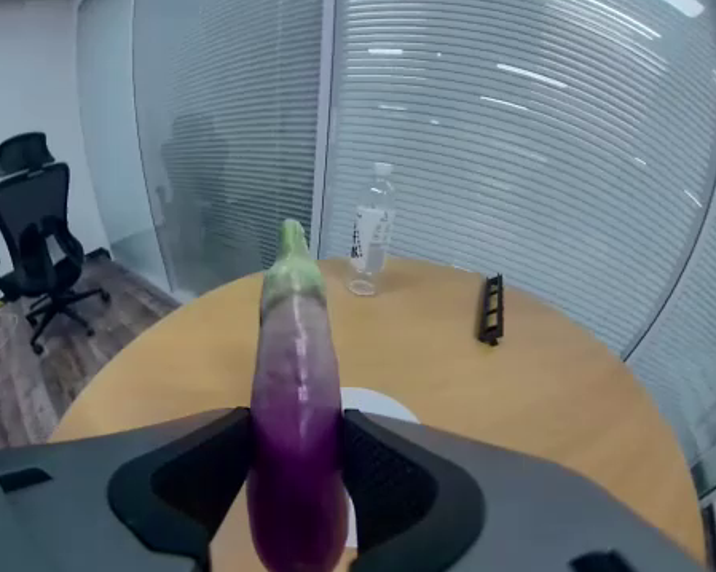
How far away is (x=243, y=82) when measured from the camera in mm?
596

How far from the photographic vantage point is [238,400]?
22.5 cm

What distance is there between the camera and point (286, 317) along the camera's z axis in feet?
0.313

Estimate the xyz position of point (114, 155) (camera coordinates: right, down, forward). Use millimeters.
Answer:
(-1489, -884, 935)

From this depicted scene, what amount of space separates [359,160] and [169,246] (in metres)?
1.183

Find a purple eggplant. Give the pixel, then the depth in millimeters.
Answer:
(297, 418), 85 millimeters

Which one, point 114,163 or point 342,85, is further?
point 114,163

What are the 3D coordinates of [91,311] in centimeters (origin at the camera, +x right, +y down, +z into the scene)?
(-178.0, 16.3, 101.3)

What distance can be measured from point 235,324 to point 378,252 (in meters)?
0.258

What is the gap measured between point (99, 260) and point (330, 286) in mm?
2620

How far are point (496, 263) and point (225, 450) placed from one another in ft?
2.325

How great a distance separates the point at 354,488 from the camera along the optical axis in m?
0.079

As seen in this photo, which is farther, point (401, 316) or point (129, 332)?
point (129, 332)

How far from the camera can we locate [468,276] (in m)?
0.615

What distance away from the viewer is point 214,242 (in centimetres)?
96.3

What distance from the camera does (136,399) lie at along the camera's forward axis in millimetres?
182

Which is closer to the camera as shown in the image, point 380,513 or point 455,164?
point 380,513

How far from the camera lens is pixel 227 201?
0.840 meters
